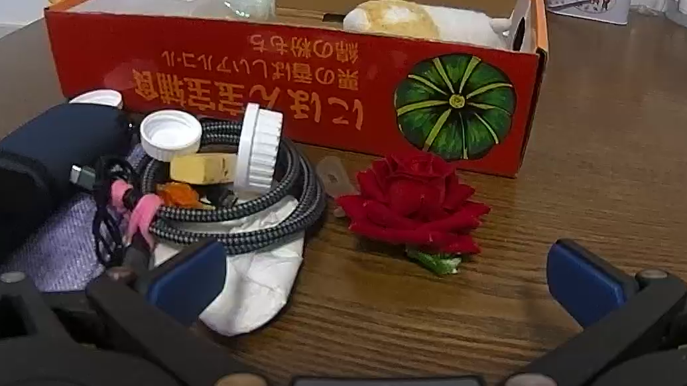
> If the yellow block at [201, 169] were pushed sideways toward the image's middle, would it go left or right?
Right
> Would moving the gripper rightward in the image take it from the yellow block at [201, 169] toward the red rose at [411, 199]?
Yes
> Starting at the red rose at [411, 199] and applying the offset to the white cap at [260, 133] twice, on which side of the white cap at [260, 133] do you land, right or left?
Left
